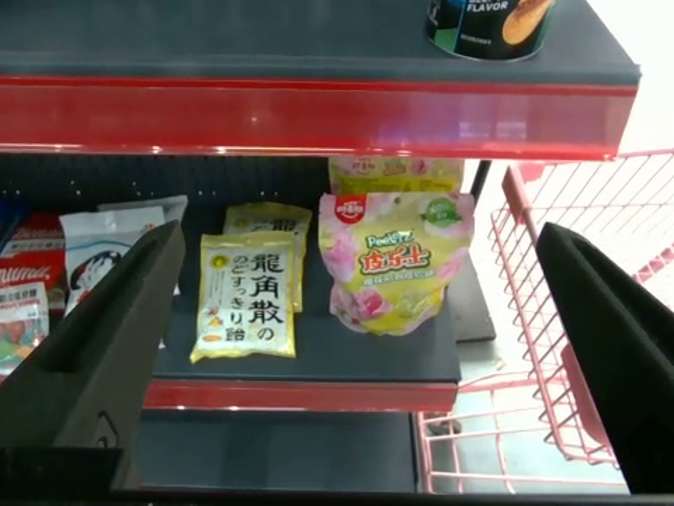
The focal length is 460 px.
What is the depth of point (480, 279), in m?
1.22
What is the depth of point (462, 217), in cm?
51.3
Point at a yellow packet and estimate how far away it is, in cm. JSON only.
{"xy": [243, 298], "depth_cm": 61.7}
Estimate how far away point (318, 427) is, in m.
0.94
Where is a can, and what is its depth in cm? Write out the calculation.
Pixel: (492, 21)
Opposite edges: (426, 30), (544, 30)
Size in the image = 544 - 426 = 118 px
Physical size ≈ 6.1 cm
Distance = focal length * physical size / size in the image = 460 * 6.1 / 118 = 23.8 cm
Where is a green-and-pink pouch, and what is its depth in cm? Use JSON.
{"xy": [398, 260], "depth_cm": 52.9}
